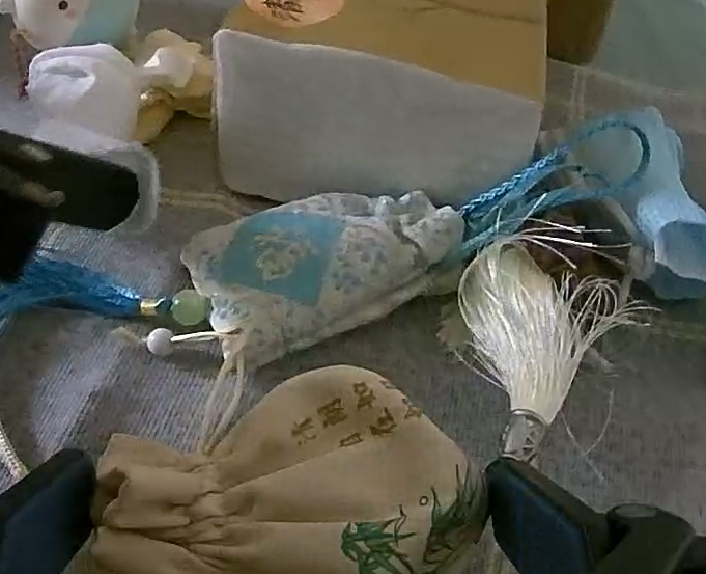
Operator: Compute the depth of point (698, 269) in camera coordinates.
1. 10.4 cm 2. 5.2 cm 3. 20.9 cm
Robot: 3
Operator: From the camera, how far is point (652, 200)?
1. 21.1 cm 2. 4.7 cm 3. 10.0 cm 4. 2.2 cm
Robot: 1
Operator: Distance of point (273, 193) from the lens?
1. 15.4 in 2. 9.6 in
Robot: 2
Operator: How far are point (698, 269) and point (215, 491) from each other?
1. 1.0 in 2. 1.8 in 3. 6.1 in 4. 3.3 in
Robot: 3
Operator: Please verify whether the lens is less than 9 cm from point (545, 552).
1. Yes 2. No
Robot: 2
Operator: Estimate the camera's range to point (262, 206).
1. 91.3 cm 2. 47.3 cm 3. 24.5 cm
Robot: 3
